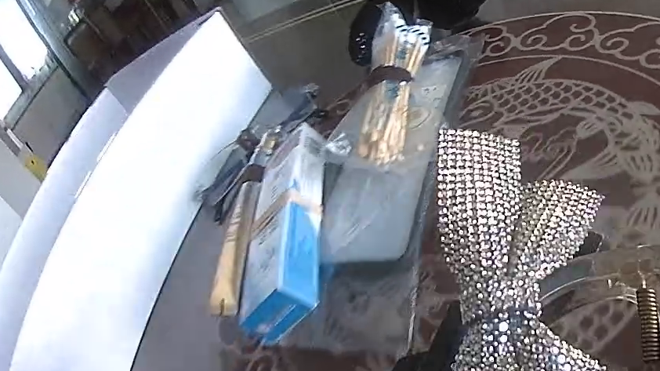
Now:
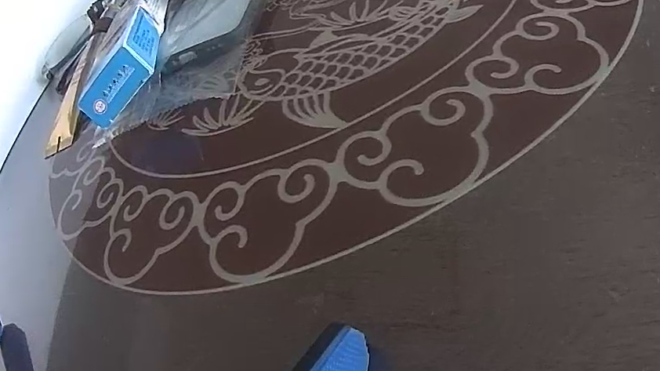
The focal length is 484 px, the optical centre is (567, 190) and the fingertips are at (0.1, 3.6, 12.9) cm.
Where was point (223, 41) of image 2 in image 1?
[390, 265]
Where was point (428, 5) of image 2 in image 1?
[619, 270]
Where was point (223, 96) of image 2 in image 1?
[398, 345]
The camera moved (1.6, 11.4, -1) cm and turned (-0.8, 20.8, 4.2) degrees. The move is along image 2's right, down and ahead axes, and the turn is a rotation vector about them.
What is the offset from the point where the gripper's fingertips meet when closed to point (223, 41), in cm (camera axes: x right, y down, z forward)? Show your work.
Same point in image 1: (390, 265)
Lens distortion: too large to triangulate
Depth by eye ~ 18.4 cm
Right of the camera ~ -16.8 cm
Down from the camera ~ -7.3 cm
From the fingertips = (right, down, depth) - fingertips = (-16.8, -7.3, 18.4) - (0.1, 3.6, 12.9) = (-16.9, -10.9, 5.5) cm
Between the fingers? no
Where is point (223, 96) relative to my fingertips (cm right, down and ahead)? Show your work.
Same point in image 1: (398, 345)
Lens distortion: too large to triangulate
Depth by eye ~ 17.0 cm
Right of the camera ~ -15.1 cm
Down from the camera ~ -4.1 cm
From the fingertips = (right, down, depth) - fingertips = (-15.1, -4.1, 17.0) - (0.1, 3.6, 12.9) = (-15.2, -7.7, 4.1) cm
Between the fingers? no
